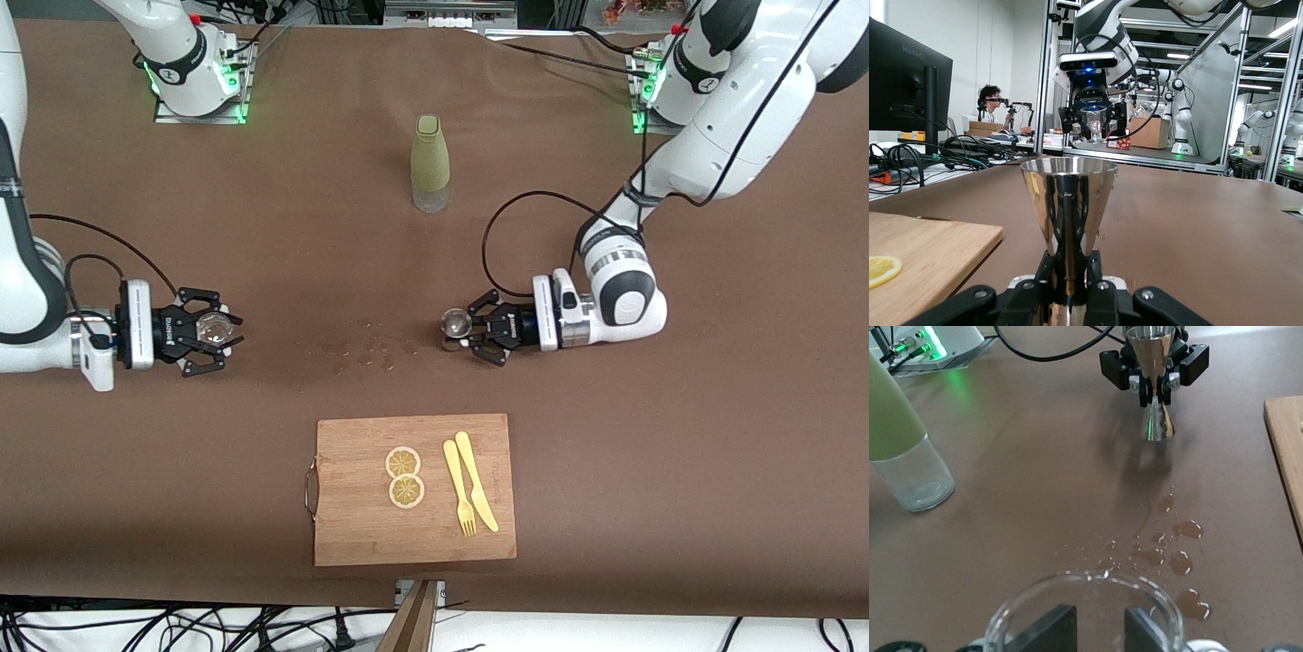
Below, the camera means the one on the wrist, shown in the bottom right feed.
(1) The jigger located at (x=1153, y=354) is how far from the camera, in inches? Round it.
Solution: Around 16 in
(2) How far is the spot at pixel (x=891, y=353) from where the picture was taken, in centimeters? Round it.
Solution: Around 97 cm
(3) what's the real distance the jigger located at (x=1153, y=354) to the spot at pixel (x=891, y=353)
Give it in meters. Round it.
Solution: Around 0.78 m
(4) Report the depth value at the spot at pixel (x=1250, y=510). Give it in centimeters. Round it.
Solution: Around 40 cm
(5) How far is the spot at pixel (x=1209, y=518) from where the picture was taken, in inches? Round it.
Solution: Around 16 in
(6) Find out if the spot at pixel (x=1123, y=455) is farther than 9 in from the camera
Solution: Yes
